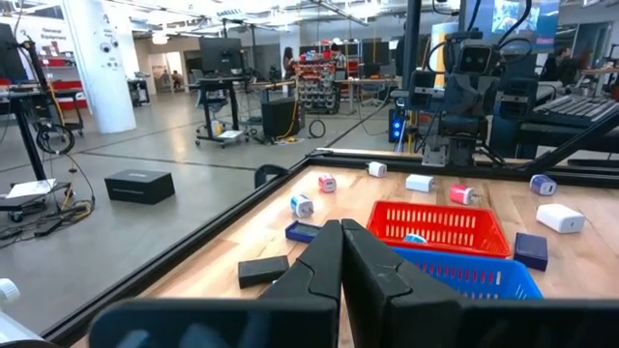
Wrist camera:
The side of the gripper that the red basket at (460, 230) is on is the right.
The forward offset of the red basket at (460, 230) from the gripper's fingertips along the approach axis is 28 centimeters.
